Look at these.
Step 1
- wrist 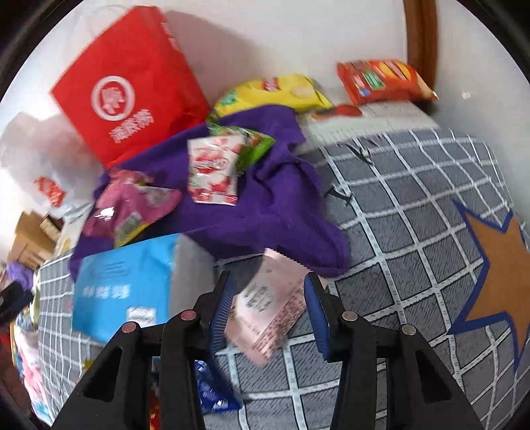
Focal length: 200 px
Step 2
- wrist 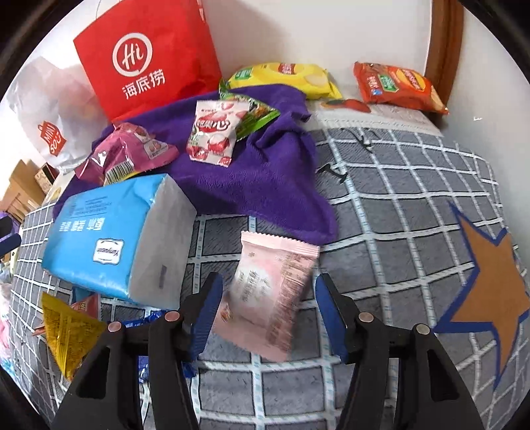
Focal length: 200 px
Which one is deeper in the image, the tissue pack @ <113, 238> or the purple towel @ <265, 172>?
The purple towel.

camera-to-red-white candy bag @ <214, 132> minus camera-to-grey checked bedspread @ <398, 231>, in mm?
53mm.

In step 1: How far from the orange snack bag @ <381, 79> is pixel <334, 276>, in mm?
343mm.

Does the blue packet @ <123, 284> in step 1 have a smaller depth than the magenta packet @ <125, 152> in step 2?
Yep.

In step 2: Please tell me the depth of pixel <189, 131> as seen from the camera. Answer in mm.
247mm.

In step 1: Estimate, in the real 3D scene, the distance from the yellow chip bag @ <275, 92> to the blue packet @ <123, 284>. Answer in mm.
317mm.

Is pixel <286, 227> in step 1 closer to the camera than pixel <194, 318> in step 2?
Nope.

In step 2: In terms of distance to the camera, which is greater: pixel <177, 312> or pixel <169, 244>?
Pixel <169, 244>.

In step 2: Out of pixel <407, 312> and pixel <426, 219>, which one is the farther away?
Pixel <426, 219>.

